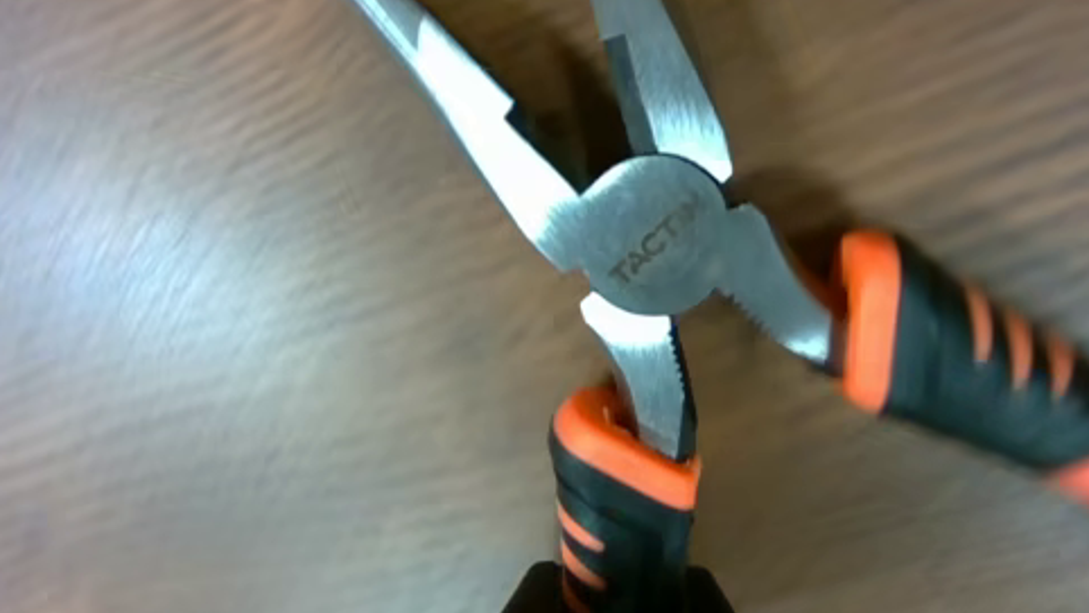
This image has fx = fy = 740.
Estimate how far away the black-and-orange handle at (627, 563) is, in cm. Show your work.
True span ≈ 1.2 cm
Edge pixels: (565, 568), (685, 559)
Apparent span = √((685 - 565)² + (568 - 559)²) = 120 px
Depth = focal length · true span / apparent span = 740 · 1.2 / 120 = 7.4 cm
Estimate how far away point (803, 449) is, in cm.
9.2
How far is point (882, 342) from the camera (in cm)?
7.4
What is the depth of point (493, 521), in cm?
9.9
